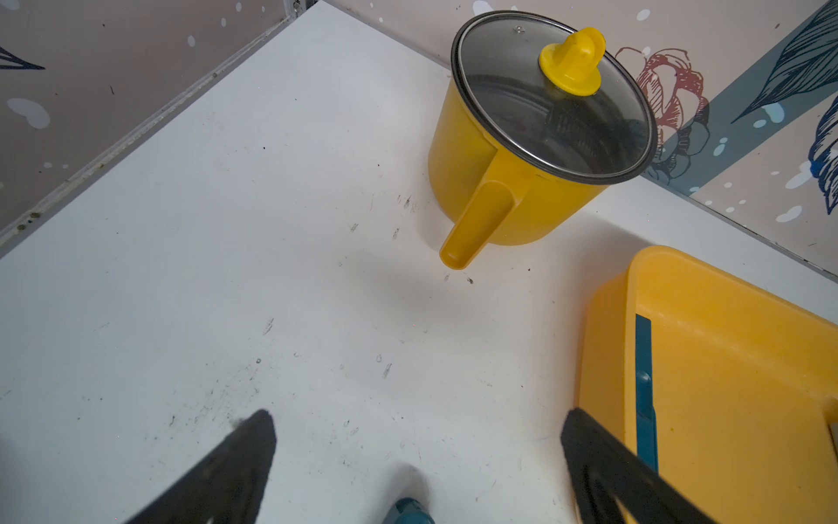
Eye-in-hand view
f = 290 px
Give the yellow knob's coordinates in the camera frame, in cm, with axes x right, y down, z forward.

(10.4, -12.5, 20.2)

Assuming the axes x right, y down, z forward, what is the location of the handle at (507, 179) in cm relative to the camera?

(5.7, -4.6, 18.7)

